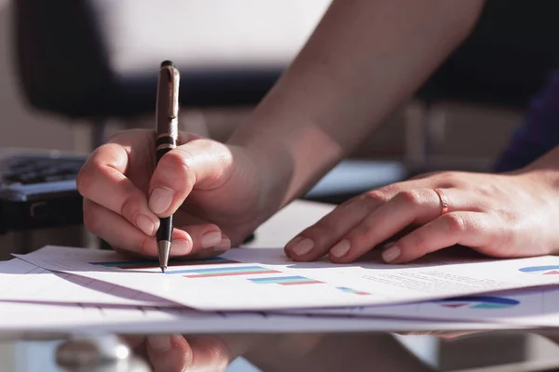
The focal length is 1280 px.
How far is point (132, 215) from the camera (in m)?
0.816
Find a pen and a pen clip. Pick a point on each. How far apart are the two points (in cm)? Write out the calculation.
Pen: at (167, 140), depth ≈ 84.0 cm
Pen clip: at (172, 91), depth ≈ 84.0 cm
Gap in the image plane ≈ 3.3 cm
Depth gap = 84.0 - 84.0 = 0.0 cm
Straight-line distance = sqrt(gap in the image plane^2 + depth gap^2) = sqrt(3.3^2 + 0.0^2) = 3.3 cm
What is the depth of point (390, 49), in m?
1.053
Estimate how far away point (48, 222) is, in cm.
91.9
